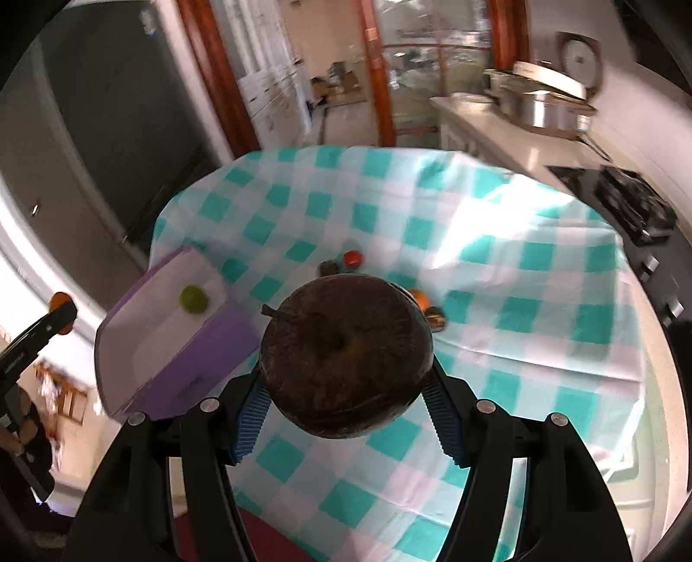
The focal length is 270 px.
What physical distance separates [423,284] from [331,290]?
0.373m

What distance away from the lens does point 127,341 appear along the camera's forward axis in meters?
0.439

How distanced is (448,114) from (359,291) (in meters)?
1.075

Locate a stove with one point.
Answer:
(632, 199)

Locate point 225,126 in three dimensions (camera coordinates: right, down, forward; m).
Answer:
(-0.594, -0.791, 1.041)

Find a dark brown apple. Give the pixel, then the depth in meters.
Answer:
(346,354), 0.081 meters

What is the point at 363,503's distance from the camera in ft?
0.823

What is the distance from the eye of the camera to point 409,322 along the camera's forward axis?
0.090 m

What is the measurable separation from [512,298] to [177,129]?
4.200 feet

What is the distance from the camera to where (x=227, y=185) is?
531mm

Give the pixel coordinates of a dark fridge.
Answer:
(108, 107)

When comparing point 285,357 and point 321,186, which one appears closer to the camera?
point 285,357

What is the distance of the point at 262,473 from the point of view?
0.294 m

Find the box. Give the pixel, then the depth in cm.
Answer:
[142,341], 47.0 cm

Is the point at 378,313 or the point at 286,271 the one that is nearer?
the point at 378,313

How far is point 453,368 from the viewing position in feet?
1.126

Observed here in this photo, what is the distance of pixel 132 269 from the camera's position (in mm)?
707

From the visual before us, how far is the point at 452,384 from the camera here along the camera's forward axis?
85 millimetres

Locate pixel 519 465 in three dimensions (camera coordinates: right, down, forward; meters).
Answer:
(0.218, 0.225, 0.225)

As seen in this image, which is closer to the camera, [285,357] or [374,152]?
[285,357]

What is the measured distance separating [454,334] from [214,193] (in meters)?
0.545
